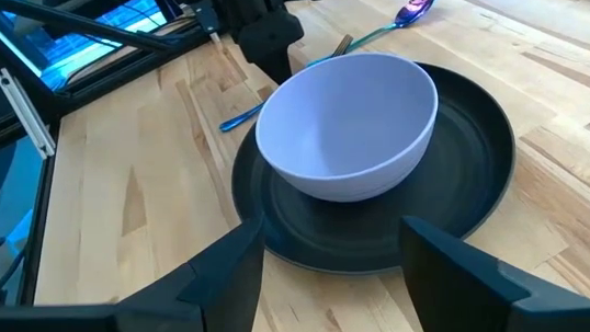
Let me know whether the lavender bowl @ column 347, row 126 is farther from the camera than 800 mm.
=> Nope.
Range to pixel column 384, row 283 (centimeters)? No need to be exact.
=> Pixel column 384, row 283 sits about 28 cm away.
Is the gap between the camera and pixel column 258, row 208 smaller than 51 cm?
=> Yep.
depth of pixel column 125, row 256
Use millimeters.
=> It's about 380 mm away.
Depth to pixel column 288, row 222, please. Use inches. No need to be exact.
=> 13 in or so.
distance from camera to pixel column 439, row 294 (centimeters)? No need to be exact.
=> Depth: 8 cm.
